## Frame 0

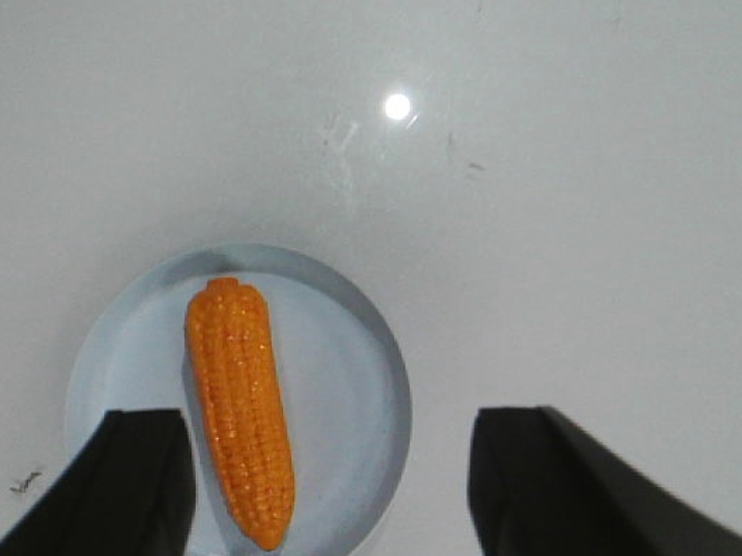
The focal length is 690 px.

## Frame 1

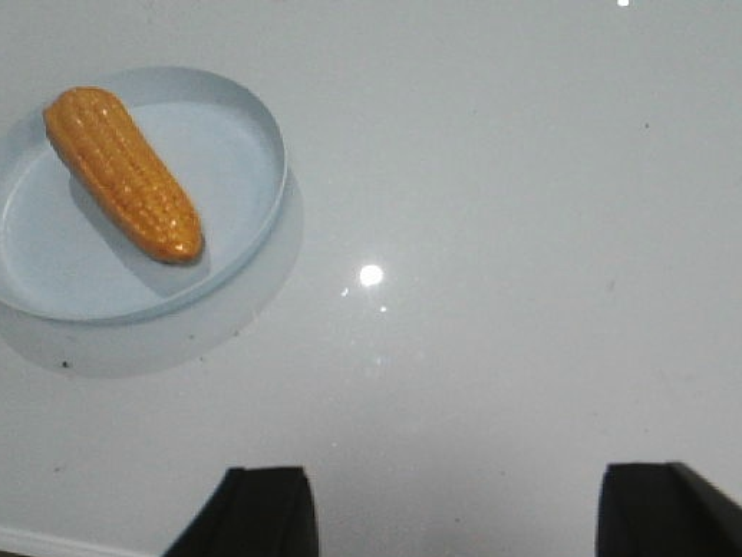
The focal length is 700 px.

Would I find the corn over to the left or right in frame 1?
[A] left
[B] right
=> [A] left
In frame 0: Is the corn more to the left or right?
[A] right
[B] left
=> [B] left
